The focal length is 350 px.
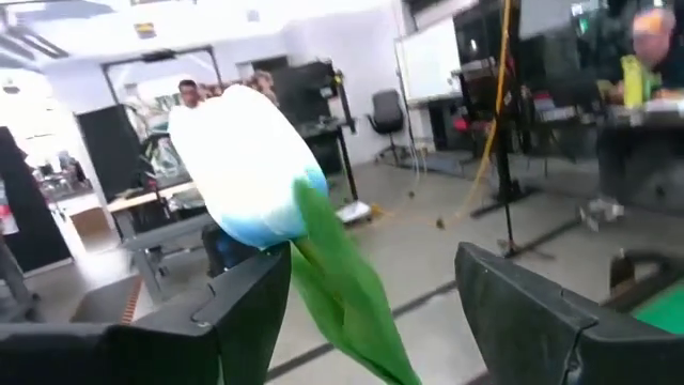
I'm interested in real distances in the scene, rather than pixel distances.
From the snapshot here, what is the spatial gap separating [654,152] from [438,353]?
186.7cm

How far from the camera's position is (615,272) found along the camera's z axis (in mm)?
503

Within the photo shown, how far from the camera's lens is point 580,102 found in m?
2.036

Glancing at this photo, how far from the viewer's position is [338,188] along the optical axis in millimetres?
4180

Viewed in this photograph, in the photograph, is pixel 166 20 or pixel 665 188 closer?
pixel 665 188

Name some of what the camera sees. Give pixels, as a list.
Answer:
- white tulip (248, 160)
- green leaf (342, 289)

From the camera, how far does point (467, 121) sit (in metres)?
2.485

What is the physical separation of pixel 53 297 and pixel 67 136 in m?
2.182

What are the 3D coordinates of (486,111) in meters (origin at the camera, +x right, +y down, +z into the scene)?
(0.933, -0.554, 2.267)

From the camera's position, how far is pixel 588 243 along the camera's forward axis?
207.1 centimetres

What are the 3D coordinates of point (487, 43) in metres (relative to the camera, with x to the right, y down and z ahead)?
(1.575, -1.683, 3.784)

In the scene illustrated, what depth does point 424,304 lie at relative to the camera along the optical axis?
6.309 ft

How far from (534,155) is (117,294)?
440.2 cm

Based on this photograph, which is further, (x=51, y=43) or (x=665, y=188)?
(x=51, y=43)

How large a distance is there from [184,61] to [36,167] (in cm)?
270.9

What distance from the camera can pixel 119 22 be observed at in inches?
159.88

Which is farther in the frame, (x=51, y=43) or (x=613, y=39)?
(x=51, y=43)

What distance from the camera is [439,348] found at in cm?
158.9
